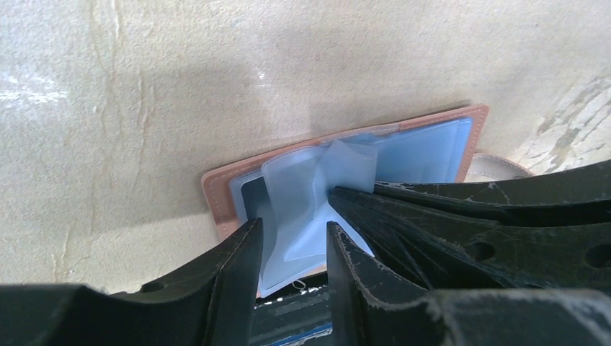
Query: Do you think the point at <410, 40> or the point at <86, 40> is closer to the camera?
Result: The point at <86, 40>.
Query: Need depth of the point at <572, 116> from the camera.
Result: Roughly 0.236 m.
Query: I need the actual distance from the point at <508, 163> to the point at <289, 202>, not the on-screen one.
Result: Roughly 0.167 m.
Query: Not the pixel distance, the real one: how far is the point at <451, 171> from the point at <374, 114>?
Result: Roughly 0.078 m.
